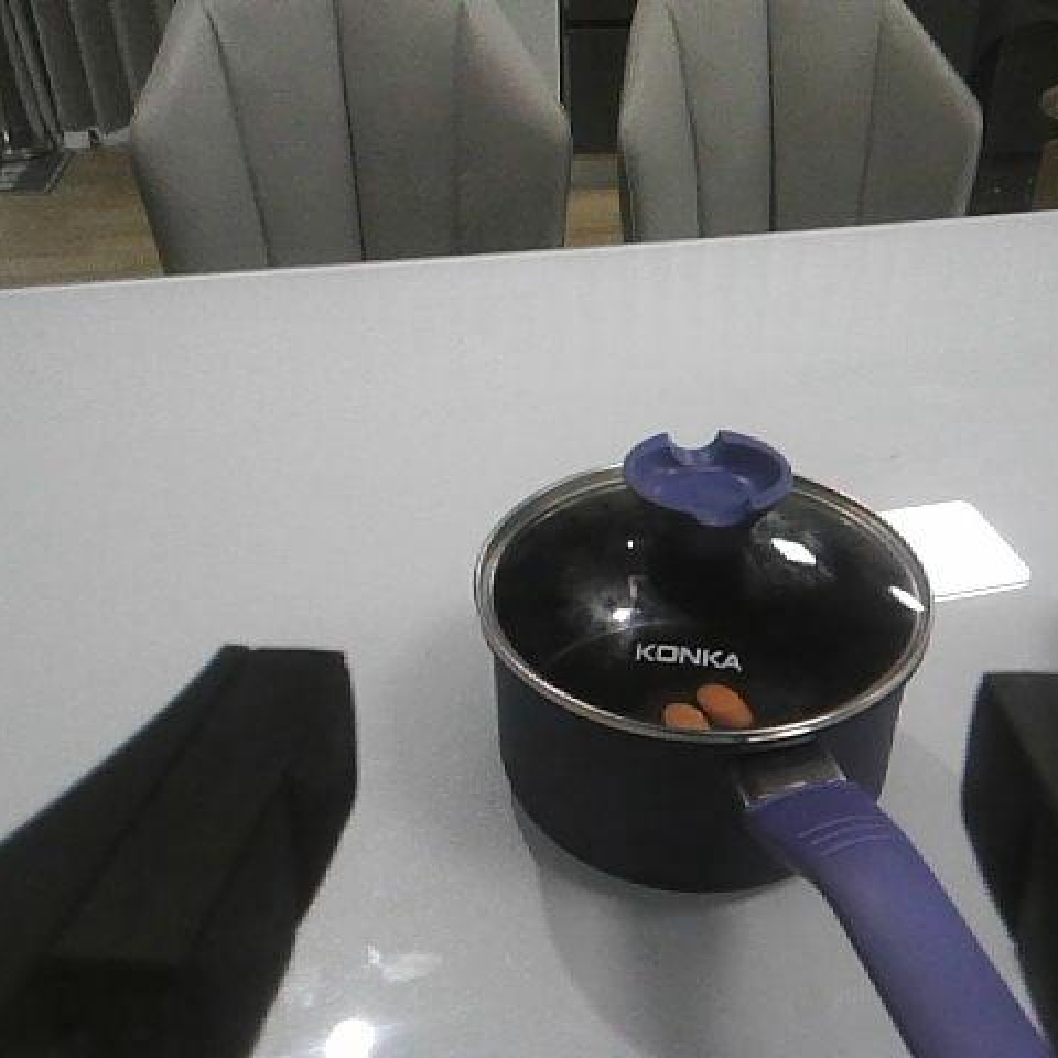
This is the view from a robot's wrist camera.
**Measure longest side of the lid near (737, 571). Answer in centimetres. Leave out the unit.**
17.0

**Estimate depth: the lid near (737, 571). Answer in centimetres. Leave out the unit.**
39.2

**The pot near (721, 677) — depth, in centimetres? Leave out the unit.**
35.1

